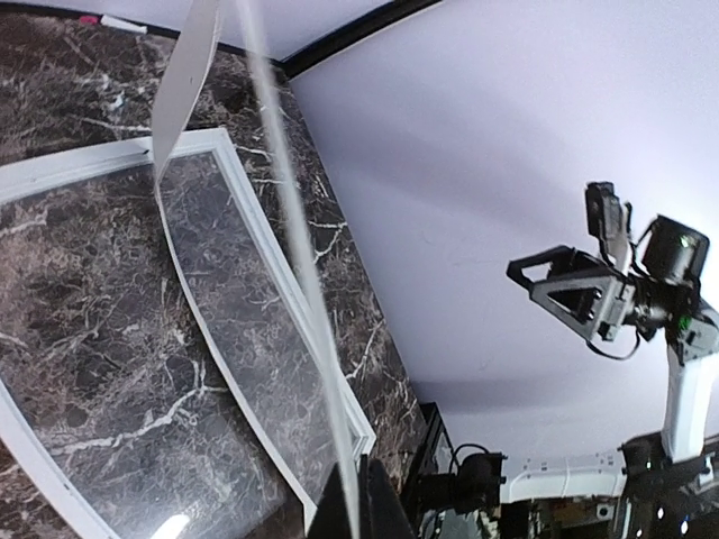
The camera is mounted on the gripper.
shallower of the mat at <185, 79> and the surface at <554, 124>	the mat at <185, 79>
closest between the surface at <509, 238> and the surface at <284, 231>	the surface at <284, 231>
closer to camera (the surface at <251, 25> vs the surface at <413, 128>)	the surface at <251, 25>
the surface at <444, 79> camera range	23.0 in
